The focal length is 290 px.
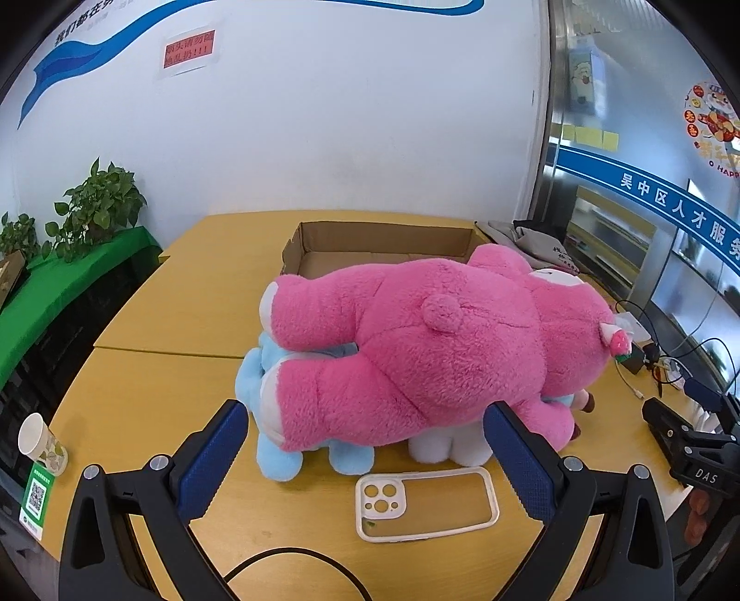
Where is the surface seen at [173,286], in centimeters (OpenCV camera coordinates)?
(-44.0, -7.3, 54.2)

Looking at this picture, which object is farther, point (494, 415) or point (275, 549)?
point (275, 549)

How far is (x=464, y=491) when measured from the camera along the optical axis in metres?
0.256

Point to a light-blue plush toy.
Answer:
[278, 453]

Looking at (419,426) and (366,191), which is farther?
(366,191)

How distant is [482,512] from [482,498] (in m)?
0.018

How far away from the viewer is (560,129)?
78.8 centimetres

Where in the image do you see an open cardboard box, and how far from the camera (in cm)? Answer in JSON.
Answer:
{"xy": [384, 241], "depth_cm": 67.5}

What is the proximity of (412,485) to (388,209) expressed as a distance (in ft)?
3.275

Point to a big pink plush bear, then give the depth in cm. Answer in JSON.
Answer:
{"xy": [415, 351], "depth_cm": 18.5}

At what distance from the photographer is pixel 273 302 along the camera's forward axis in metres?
0.240

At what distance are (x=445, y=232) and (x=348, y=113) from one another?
0.588 m

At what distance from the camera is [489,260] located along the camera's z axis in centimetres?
27.1

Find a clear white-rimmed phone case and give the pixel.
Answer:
(424, 505)

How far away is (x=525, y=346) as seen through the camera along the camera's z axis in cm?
19.6

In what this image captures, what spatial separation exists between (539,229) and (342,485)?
110.3 cm

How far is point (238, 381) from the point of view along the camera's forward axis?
0.307 m

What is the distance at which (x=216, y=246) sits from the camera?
0.724 metres

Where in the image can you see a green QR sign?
[36, 505]

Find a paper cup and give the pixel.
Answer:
[38, 442]

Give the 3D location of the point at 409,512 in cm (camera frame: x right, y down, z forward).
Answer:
(4.5, 19.8, 23.7)

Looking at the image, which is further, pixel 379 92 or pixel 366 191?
pixel 366 191

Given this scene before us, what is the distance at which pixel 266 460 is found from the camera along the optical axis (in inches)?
9.17
